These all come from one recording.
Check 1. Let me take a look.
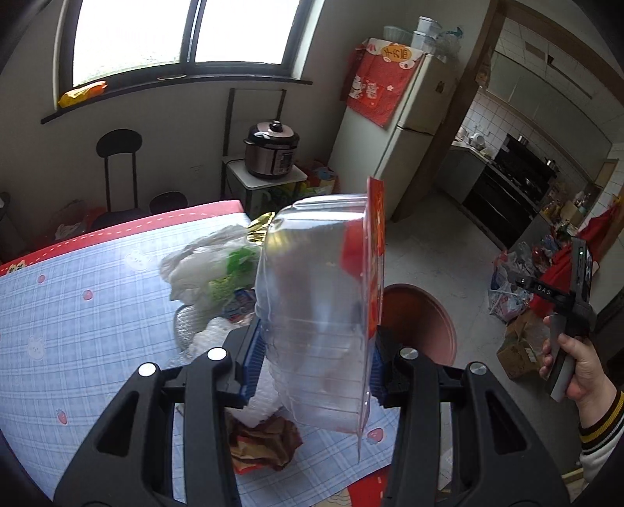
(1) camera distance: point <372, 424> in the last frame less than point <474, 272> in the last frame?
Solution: Yes
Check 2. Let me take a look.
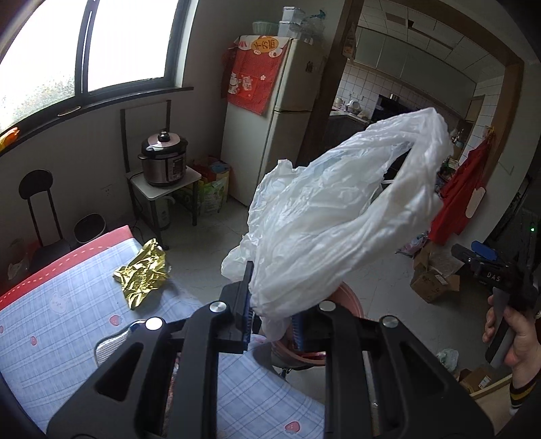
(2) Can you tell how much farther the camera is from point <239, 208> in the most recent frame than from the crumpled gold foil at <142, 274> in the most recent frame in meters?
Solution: About 1.39 metres
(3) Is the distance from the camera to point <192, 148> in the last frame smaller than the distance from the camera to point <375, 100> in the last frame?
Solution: Yes
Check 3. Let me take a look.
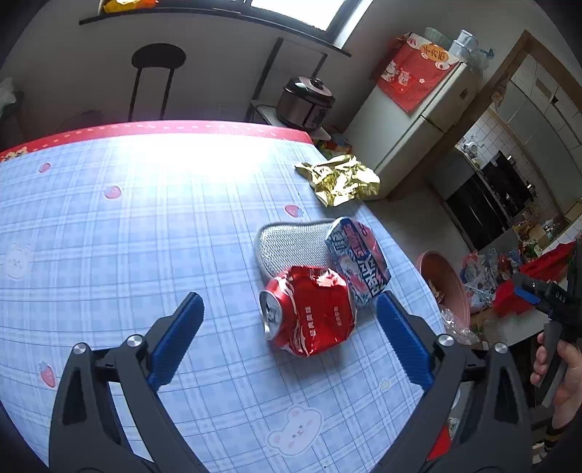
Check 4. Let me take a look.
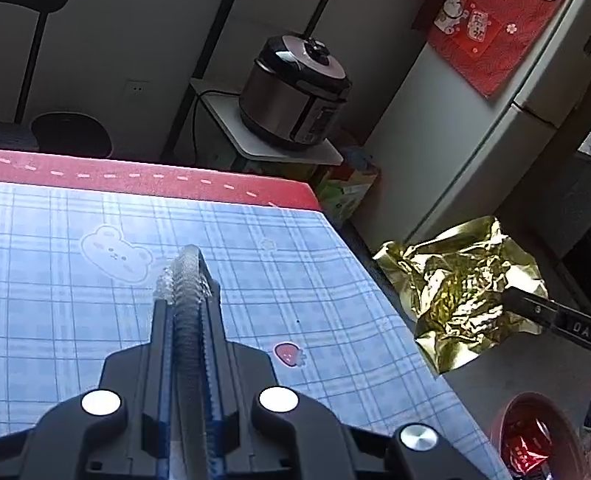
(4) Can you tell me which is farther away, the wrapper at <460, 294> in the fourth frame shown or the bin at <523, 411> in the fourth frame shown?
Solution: The bin
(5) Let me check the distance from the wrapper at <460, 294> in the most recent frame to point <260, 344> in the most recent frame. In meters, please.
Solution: About 0.18 metres
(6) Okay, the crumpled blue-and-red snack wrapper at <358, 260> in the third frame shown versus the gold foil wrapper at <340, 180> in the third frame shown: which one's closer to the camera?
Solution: The crumpled blue-and-red snack wrapper
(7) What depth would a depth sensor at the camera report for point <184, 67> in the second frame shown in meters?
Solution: About 1.04 metres
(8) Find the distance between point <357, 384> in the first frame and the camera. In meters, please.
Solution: About 0.09 metres
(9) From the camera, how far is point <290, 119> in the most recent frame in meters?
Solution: About 1.18 metres
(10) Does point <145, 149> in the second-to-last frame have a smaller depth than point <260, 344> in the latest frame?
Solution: Yes
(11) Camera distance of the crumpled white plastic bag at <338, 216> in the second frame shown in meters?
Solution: About 0.07 metres
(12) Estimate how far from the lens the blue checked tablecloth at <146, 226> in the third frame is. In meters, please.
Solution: About 0.23 metres
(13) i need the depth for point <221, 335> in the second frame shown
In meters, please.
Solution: About 0.06 metres
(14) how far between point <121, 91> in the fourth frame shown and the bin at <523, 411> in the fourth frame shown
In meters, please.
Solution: About 1.30 metres
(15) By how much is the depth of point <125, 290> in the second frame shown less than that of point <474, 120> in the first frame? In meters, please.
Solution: 2.19 metres
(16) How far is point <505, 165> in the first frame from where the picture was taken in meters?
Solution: About 2.30 metres
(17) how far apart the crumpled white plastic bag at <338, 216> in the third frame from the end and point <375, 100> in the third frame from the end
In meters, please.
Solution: About 3.63 metres
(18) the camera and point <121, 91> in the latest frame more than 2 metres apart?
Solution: No
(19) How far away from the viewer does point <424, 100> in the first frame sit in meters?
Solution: About 1.09 metres
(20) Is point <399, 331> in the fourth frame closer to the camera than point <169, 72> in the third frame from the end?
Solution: Yes
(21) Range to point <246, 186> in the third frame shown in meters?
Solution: About 0.33 metres
